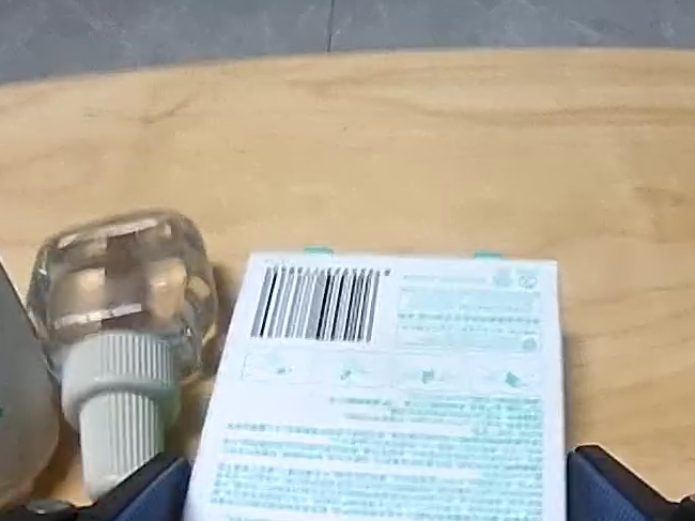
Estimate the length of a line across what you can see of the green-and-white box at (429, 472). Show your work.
Real size ≈ 6.5 cm
Edges: (194, 466), (565, 477)
Size in pixels = √((565 − 194)² + (477 − 466)²) = 371 px
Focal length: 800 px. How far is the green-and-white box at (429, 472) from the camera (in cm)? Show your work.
Depth = focal length × real size ÷ size in pixels = 800 × 6.5 ÷ 371 = 14.0 cm
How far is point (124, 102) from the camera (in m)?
0.274
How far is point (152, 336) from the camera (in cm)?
17.3
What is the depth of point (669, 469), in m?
0.170
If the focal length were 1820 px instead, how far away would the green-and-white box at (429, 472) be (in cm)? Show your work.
Depth = focal length × real size ÷ size in pixels = 1820 × 6.5 ÷ 371 = 31.9 cm
